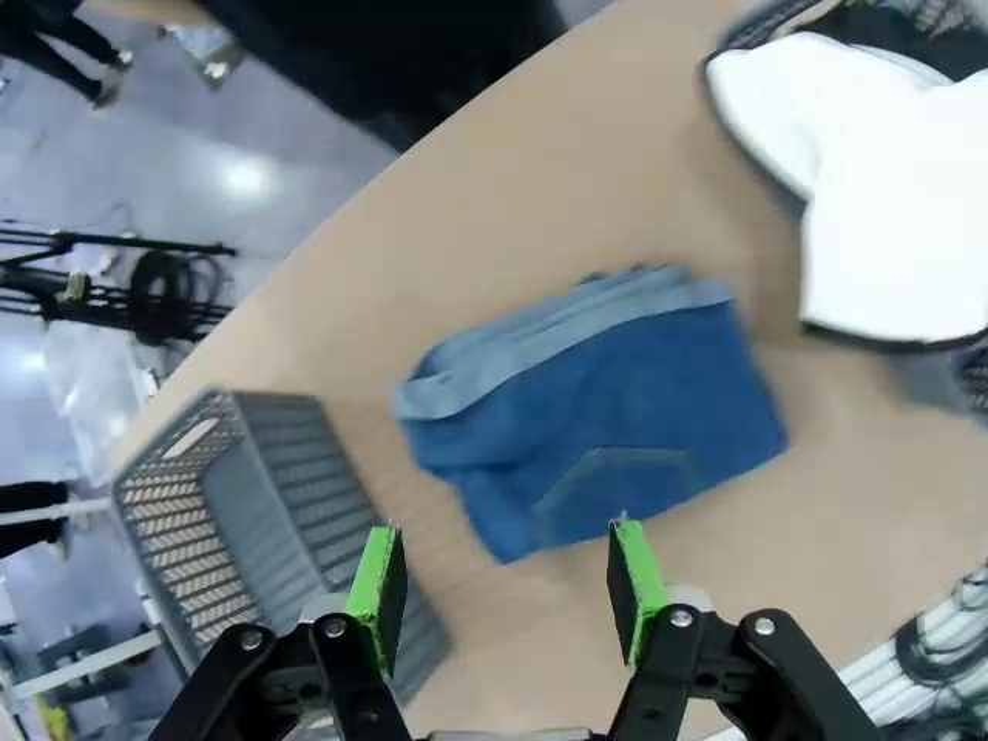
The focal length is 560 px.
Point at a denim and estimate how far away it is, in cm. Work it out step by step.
Position in the image: (596, 411)
Endpoints: (438, 476), (748, 341)
Span in pixels = √((748 − 438)² + (476 − 341)²) = 338 px
True span ≈ 25.3 cm
Distance from the camera = focal length × true span / span in pixels = 560 × 25.3 / 338 = 41.9 cm
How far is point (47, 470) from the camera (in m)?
2.029
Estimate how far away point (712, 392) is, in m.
0.372
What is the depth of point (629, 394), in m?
0.396
